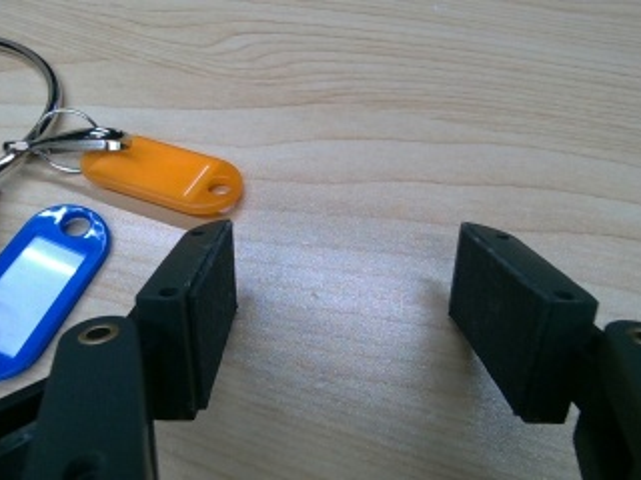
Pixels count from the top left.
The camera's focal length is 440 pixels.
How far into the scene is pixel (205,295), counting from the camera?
The distance between the lens and pixel (205,295) is 2.9 in.
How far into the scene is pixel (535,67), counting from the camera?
The distance between the lens and pixel (535,67) is 6.2 in.
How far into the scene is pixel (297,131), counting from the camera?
The distance between the lens and pixel (297,131) is 5.5 in.
